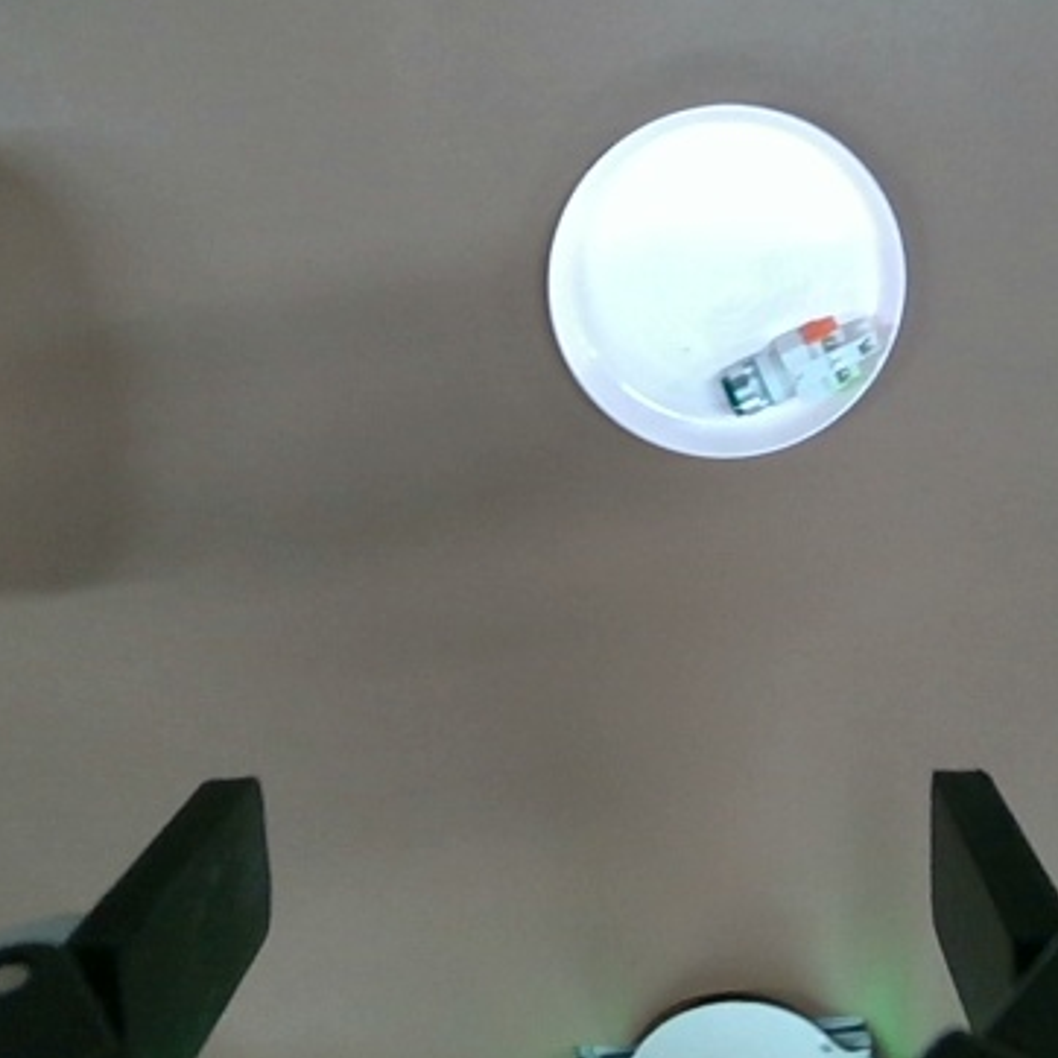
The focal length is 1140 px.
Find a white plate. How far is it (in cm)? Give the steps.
Location: (729, 226)
Opposite edges: (550, 282), (904, 282)
Size in the image = 904 - 550 = 354 px
Real size ≈ 18.5 cm
Distance = focal length * real size / size in the image = 1140 * 18.5 / 354 = 59.6 cm
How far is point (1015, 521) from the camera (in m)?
0.637
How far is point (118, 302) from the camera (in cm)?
60.9
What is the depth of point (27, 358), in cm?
61.6
